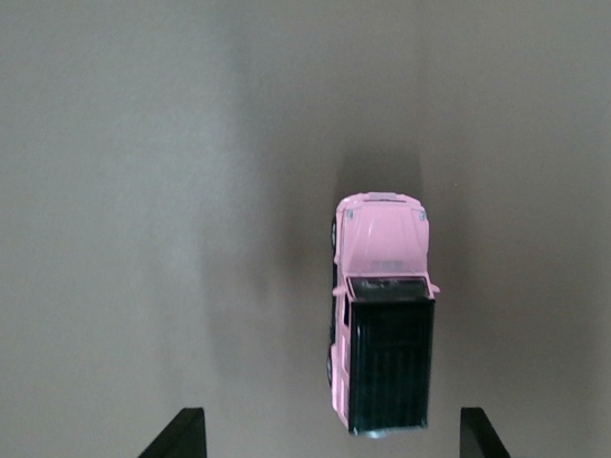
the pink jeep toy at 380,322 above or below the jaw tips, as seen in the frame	Above.
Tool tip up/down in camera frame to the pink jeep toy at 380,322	Up.
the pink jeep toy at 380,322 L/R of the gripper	Right.
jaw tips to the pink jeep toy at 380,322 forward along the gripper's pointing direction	5cm.
